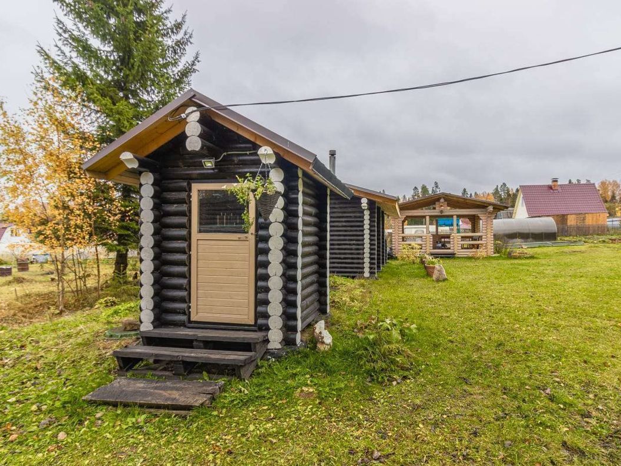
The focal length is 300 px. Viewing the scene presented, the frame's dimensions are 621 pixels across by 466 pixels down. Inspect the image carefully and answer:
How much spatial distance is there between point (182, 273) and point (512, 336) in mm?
5851

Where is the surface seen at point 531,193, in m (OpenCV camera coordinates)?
(23.87, -4.24, 30.01)

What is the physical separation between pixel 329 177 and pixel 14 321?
28.0 ft

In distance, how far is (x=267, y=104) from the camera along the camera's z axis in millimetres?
4971

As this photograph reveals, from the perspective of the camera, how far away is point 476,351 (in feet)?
15.3

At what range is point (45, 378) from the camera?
445 centimetres

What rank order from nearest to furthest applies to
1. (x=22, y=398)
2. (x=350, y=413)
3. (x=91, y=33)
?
(x=350, y=413)
(x=22, y=398)
(x=91, y=33)

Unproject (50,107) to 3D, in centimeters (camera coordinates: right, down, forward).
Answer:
(-683, -331, 847)

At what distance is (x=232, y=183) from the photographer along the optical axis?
189 inches

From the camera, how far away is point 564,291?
309 inches

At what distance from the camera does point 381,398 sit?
142 inches

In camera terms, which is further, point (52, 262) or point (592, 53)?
point (52, 262)

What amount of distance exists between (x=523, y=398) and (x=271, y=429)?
294 centimetres

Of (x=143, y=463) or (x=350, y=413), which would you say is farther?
(x=350, y=413)

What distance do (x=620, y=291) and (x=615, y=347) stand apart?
14.7 ft

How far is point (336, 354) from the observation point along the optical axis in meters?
4.68

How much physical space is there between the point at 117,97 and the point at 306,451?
11.5 metres

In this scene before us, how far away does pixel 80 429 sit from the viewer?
335 centimetres

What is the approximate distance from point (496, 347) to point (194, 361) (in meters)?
4.73

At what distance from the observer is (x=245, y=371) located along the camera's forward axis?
4.07 meters

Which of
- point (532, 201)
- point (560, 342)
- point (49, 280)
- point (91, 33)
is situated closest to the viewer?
point (560, 342)

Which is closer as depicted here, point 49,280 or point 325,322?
point 325,322

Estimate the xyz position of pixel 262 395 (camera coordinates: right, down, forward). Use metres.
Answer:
(-0.58, 2.03, 3.76)
